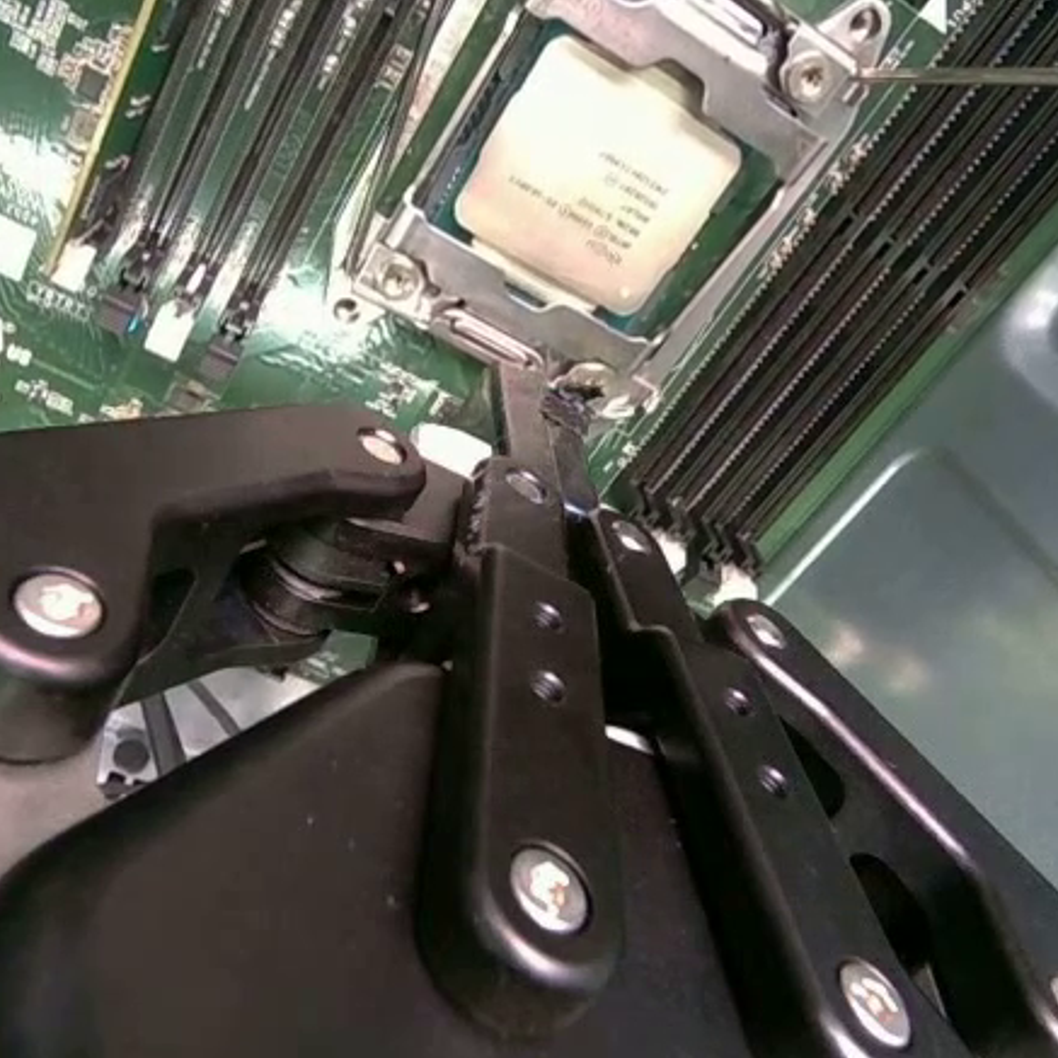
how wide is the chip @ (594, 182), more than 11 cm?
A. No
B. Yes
A
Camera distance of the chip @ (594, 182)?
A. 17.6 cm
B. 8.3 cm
A
